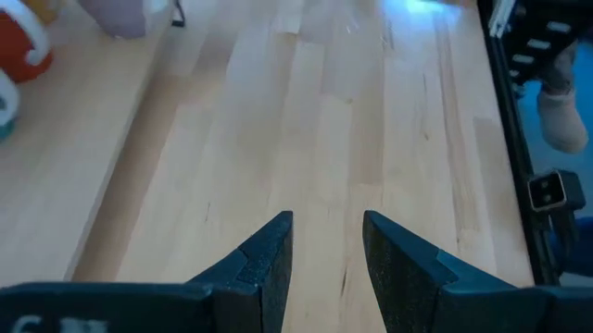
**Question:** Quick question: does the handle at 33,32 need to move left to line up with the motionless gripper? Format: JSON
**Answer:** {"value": false}

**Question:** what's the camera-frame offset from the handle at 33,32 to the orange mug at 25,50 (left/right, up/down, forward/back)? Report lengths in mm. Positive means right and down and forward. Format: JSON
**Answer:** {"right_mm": -15, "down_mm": 16, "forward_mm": 7}

